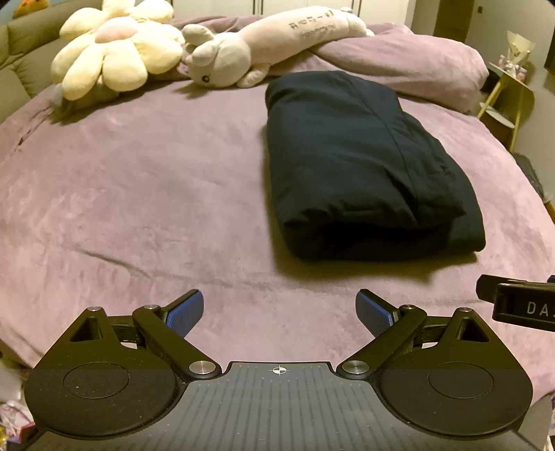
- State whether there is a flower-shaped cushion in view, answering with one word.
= Yes
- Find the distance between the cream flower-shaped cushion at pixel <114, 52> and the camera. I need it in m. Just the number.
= 0.516
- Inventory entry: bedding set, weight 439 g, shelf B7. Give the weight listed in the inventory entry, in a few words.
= 439 g
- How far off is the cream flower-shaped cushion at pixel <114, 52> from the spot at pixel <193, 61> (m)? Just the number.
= 0.286
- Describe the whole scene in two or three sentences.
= A bed with a dusty pink-purple cover fills most of the view, with a dark, folded fabric item lying on it. A flower-shaped cushion and a long plush animal rest at the far side of the bed. Black gripper parts with blue tips are visible along the bottom edge.
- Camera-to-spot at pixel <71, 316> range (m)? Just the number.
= 0.225
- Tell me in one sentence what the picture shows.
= The picture shows a robot gripper's view of a bed with a dark folded fabric item and some plush cushions on it.
